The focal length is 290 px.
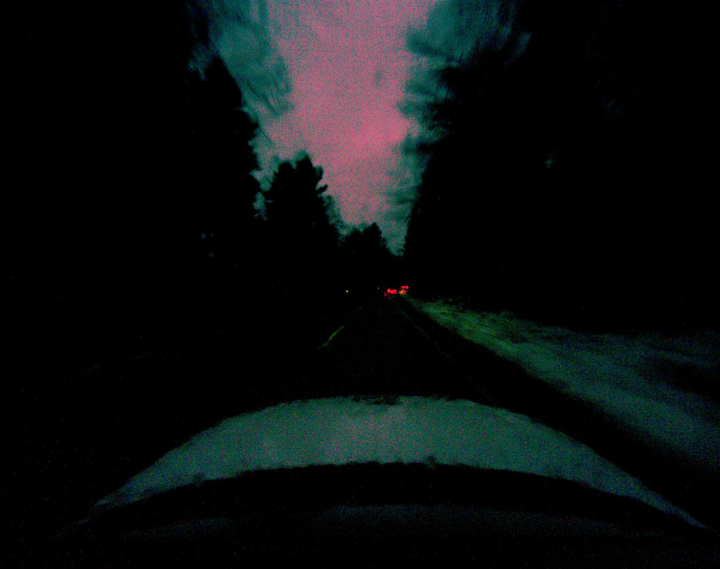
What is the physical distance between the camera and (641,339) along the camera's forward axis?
5.41 m

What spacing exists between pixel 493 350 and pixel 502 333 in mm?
2813

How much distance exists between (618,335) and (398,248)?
4808 centimetres

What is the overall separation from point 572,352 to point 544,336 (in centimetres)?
175

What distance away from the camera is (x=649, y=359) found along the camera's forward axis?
4546 millimetres

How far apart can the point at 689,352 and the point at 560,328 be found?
4.31 metres

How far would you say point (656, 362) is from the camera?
4395 mm

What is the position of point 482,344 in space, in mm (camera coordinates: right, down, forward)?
(3096, 1445, 7125)

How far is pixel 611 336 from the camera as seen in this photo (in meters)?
6.36

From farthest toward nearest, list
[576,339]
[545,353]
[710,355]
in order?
1. [576,339]
2. [545,353]
3. [710,355]

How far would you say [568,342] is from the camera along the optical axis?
7.04 meters

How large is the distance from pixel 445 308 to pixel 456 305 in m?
0.71

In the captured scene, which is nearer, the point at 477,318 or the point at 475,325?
the point at 475,325

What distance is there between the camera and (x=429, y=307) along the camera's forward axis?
66.7 feet

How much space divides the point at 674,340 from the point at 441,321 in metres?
7.39

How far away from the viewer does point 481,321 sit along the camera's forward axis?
475 inches

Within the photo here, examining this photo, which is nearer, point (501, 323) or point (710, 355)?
point (710, 355)

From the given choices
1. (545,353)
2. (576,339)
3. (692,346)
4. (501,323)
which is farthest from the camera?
(501,323)

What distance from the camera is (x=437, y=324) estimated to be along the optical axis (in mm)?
11249

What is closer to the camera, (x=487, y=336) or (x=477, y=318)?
(x=487, y=336)

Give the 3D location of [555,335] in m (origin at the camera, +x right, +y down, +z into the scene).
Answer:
(5.44, 1.37, 7.78)

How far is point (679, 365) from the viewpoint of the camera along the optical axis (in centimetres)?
403

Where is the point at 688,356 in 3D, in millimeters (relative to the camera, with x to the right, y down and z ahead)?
(4846, 1037, 4063)
